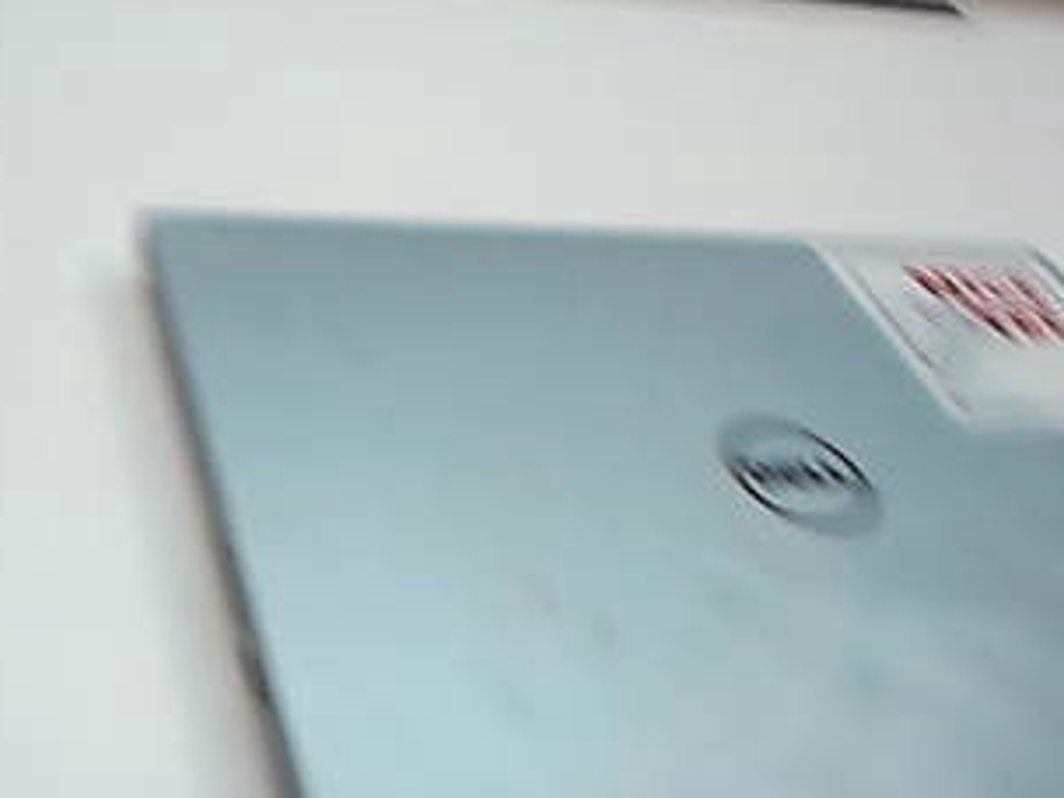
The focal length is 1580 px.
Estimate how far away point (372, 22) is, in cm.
63.7
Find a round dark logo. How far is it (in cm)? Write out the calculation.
Position in the image: (785, 463)
Opposite edges: (723, 438), (877, 514)
Size in pixels = sqrt((877 - 723)**2 + (514 - 438)**2) = 172 px
Actual size ~ 4.5 cm
Depth = focal length * actual size / size in pixels = 1580 * 4.5 / 172 = 41.3 cm
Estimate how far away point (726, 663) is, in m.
0.37
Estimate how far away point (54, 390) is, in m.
0.42
